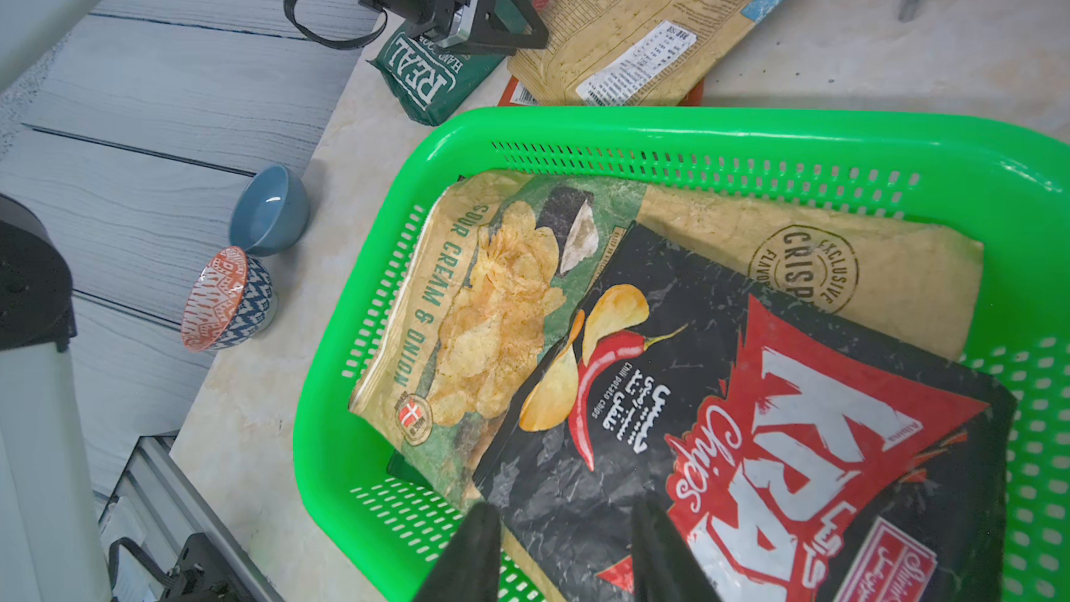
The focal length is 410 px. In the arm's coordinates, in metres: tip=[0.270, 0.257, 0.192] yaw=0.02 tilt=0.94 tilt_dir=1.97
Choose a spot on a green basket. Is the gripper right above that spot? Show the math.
Green basket: at (973, 189)
Where the gripper would land: (665, 488)
Error right in the image ≈ 0.126 m
Error up in the image ≈ 0.100 m
Image right, in the arm's axes = (cos(yaw), sin(yaw)) = (cos(0.02), sin(0.02)) = (1.000, 0.020)
Image up, in the arm's axes = (-sin(yaw), cos(yaw)) = (-0.020, 1.000)
Move = error right · image right + error up · image up = 0.126 · (1.000, 0.020) + 0.100 · (-0.020, 1.000) = (0.124, 0.103) m
Goal = tip + move = (0.270, 0.257) + (0.124, 0.103) = (0.394, 0.360) m
Distance to move = √(0.124² + 0.103²) = 0.161 m
Lined up (within 0.02 m)? 0.161 ≥ 0.02, so no
